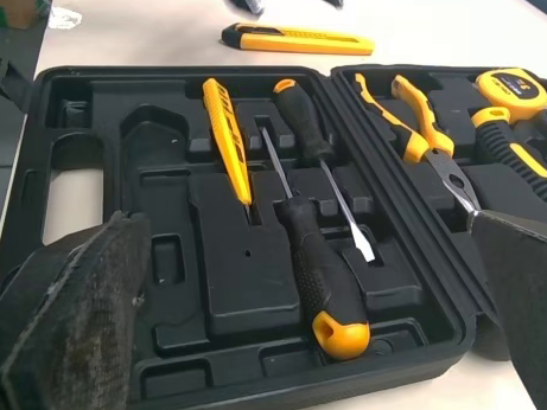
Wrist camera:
If I'm looking through this camera, how far away is the loose yellow utility knife at (297,39) in cm? Number only.

41.6

Tell which is farther away: the surface at (496,217) or the surface at (260,262).

surface at (260,262)

I wonder if the surface at (221,136) is further away from the camera than the surface at (261,346).

Yep.

